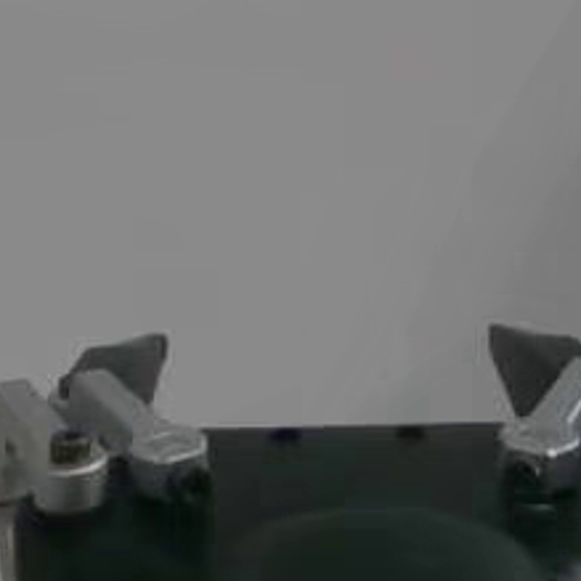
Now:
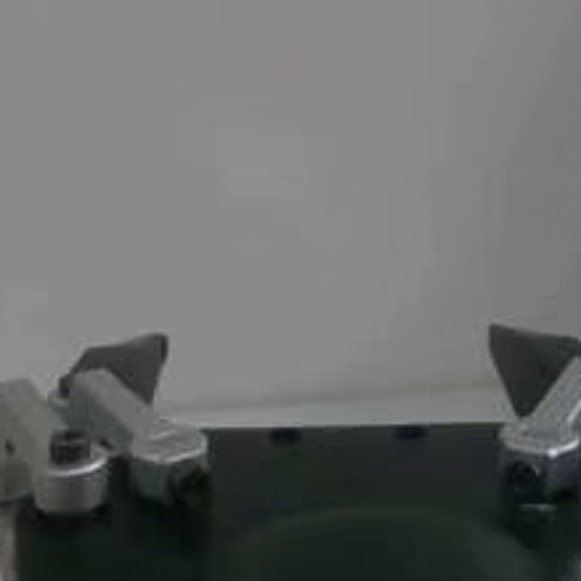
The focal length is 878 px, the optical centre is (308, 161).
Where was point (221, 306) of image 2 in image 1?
[202, 354]
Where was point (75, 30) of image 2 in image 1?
[100, 46]
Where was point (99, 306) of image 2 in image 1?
[75, 334]
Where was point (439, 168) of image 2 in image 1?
[446, 244]
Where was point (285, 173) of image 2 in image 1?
[289, 225]
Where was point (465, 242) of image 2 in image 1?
[463, 325]
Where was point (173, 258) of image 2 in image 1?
[161, 296]
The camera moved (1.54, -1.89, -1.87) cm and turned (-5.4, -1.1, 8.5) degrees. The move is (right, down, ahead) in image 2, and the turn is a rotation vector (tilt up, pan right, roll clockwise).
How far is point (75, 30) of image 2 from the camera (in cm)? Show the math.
In image 1: (100, 46)
Lens distortion: small
With the camera's turn undone = (100, 46) rotated by (5.4, 1.1, -8.5) degrees = (94, -7)
Disparity in y = -7 - 30 = -37 px
Pixels from centre = -7 - 161 = -168 px
Depth = (focal length · move down - pixels from centre · move ahead) / disparity = (878 · (-1.89) - (-168) · (-1.87)) / (-37) = (-1659.42 - 314.16) / (-37) = -1973.58 / (-37) = 53.3 cm
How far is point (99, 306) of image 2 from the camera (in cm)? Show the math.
In image 1: (75, 334)
Lens distortion: small
With the camera's turn undone = (75, 334) rotated by (5.4, 1.1, -8.5) degrees = (118, 280)
Disparity in y = 280 - 306 = -26 px
Pixels from centre = 280 - 161 = 119 px
Depth = (focal length · move down - pixels from centre · move ahead) / disparity = (878 · (-1.89) - 119 · (-1.87)) / (-26) = (-1659.42 - (-222.53)) / (-26) = -1436.89 / (-26) = 55.3 cm
